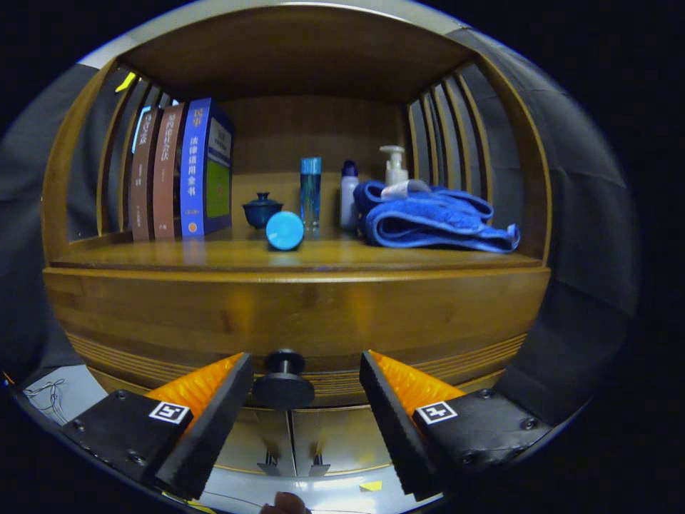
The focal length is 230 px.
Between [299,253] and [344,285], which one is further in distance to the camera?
[299,253]

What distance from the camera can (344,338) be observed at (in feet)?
0.476

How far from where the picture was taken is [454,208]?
21.7 cm

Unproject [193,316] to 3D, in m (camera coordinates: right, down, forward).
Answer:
(-0.095, 0.044, 0.123)

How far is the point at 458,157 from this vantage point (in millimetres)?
321

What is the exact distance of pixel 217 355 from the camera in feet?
0.432

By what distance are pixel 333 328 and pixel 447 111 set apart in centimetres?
44.1

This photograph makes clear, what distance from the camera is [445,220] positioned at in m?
0.211

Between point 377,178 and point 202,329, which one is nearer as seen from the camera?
point 202,329

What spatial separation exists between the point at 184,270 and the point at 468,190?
0.375 metres

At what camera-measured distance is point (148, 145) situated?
22.3 cm

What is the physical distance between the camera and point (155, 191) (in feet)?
0.842

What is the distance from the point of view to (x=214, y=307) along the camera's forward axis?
12.4cm

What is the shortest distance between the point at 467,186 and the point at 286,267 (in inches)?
12.46

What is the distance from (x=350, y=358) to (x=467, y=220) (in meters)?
0.183

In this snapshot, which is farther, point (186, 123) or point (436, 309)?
point (186, 123)

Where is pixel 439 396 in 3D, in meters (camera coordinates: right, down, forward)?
(0.049, 0.073, 0.084)

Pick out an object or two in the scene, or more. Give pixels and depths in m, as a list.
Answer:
- drawer knob (282, 385): 0.112 m
- blue book (194, 170): 0.270 m
